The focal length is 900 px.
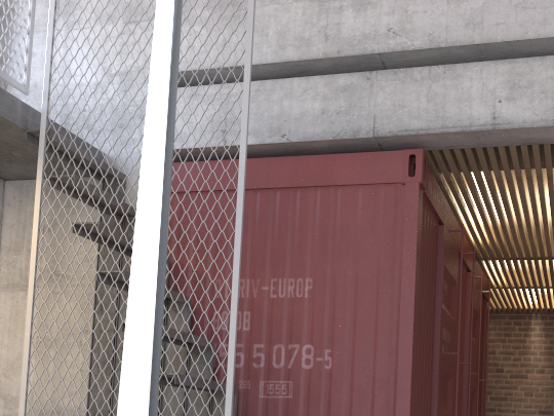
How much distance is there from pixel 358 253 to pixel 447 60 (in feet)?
4.58

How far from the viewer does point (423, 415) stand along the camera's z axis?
6166 millimetres

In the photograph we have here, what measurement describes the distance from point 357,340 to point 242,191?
1379 millimetres

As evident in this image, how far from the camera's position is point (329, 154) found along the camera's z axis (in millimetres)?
6148

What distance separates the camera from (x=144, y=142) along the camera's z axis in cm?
203

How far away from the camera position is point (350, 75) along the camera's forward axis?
6138 millimetres

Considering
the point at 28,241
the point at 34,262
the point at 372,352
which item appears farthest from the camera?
the point at 28,241

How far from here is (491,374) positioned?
12.9m

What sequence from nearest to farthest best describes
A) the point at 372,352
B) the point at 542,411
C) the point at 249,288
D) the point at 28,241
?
the point at 372,352, the point at 249,288, the point at 28,241, the point at 542,411

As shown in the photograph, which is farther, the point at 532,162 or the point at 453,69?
the point at 532,162

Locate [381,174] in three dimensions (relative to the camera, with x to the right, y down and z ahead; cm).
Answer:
(68, -21, 600)

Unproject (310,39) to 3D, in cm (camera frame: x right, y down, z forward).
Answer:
(22, -110, 630)

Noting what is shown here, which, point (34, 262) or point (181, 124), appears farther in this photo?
point (181, 124)

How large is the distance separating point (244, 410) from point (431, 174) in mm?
2084

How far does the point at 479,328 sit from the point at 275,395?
3.24m

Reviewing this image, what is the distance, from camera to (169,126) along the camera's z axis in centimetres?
209

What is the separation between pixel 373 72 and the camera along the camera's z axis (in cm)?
609

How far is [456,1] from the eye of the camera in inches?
237

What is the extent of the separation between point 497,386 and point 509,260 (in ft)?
13.0

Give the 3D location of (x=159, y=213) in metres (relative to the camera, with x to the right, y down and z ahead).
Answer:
(-0.26, 0.01, 1.98)

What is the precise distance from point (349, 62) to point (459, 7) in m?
0.77

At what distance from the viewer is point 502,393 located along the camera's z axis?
1282 cm

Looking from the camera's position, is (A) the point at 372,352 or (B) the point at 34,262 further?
(A) the point at 372,352
